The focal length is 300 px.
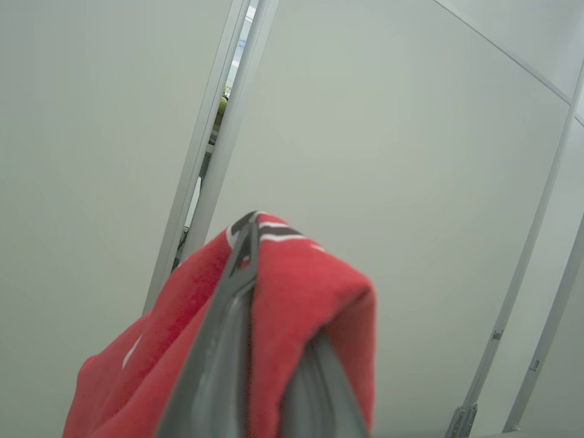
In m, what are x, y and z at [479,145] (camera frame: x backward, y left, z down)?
(-0.839, -0.506, -0.199)

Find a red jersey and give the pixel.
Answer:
[303, 292]

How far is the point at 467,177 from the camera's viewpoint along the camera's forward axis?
84.2 centimetres

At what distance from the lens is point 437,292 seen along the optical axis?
0.88 metres

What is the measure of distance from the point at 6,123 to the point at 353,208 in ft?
2.14

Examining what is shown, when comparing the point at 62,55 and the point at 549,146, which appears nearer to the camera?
the point at 62,55

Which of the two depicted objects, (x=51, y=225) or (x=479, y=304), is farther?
(x=479, y=304)

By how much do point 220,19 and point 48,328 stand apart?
613 millimetres

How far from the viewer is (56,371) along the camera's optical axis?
0.48 meters

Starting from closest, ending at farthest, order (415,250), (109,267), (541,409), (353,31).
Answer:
(109,267) → (353,31) → (415,250) → (541,409)

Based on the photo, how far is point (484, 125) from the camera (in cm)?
83.2

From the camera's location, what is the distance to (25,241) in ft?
1.40

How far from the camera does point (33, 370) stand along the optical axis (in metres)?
0.46

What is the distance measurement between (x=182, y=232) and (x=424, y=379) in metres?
0.86

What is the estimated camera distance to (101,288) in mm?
494

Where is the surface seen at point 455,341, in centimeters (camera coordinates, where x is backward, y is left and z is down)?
(-94.5, -50.2, 37.7)

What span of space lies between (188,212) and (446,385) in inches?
37.56

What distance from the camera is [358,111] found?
2.141ft
